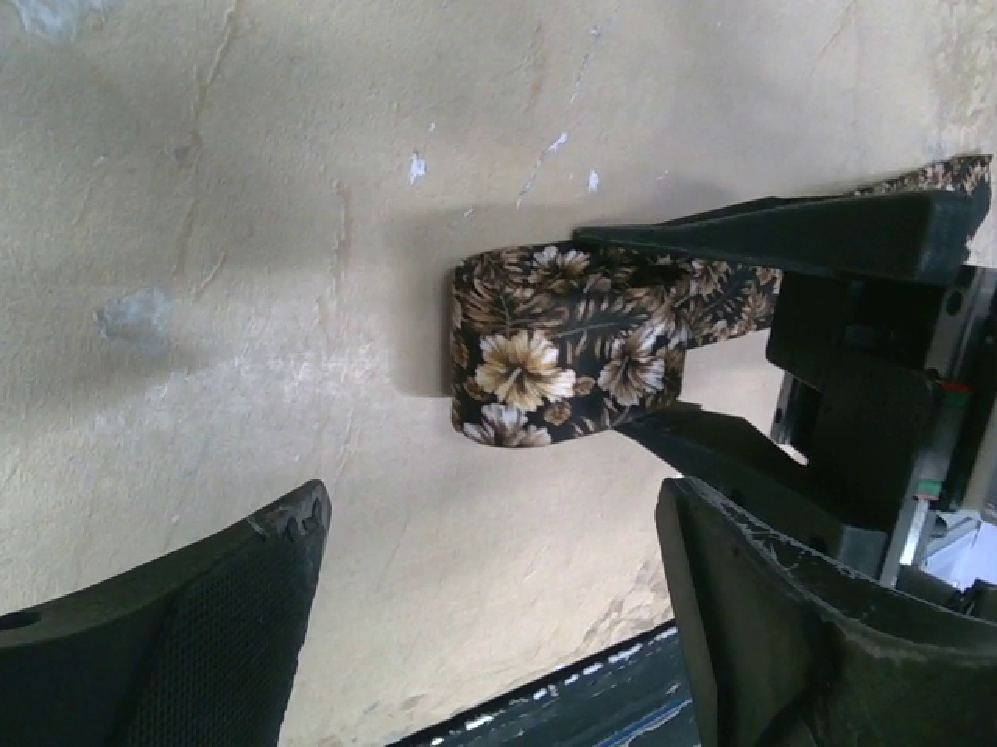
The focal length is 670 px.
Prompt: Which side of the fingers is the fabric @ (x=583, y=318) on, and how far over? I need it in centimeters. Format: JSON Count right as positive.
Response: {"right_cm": 2.0}

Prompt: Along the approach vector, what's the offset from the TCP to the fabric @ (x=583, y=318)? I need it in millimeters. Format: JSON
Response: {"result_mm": 67}

